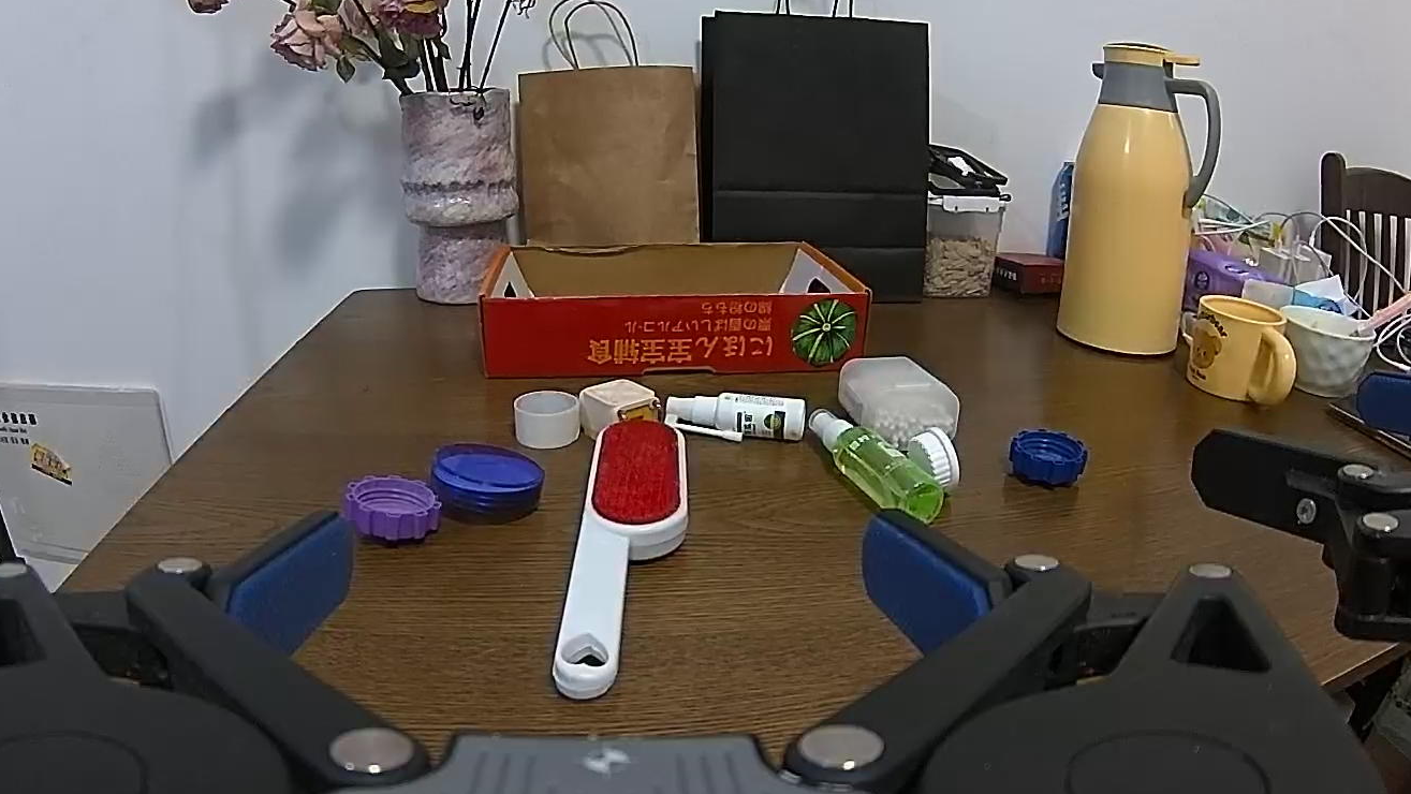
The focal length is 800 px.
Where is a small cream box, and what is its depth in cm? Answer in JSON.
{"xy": [617, 403], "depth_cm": 52.8}
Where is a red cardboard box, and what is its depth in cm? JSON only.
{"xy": [676, 334], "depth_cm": 65.2}
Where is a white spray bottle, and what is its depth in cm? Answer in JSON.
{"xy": [738, 416], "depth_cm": 53.6}
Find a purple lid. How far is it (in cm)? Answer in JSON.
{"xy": [392, 508], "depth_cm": 41.1}
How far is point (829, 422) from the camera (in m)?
0.508
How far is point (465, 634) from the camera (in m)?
0.344
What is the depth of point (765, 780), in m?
0.055
